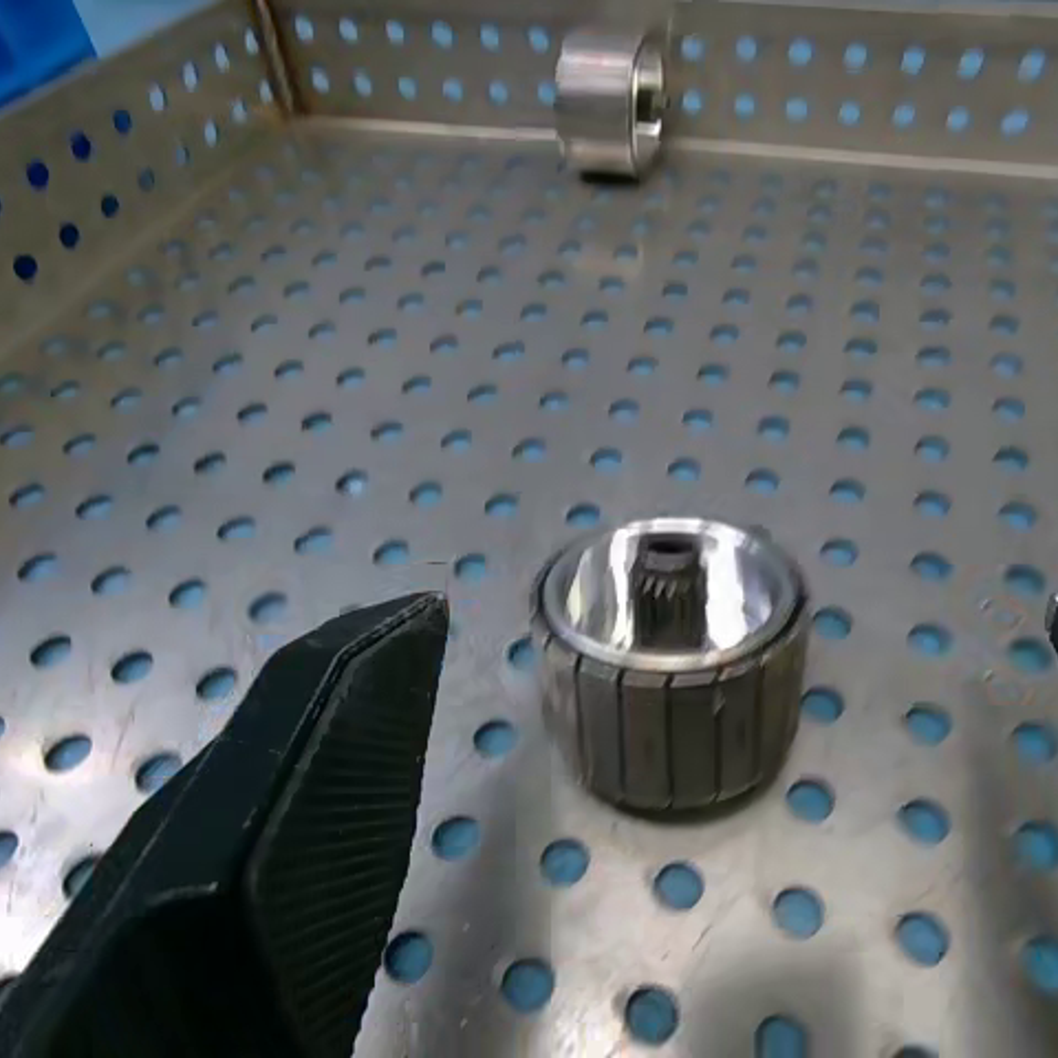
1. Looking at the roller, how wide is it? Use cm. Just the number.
3
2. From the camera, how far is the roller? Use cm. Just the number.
11
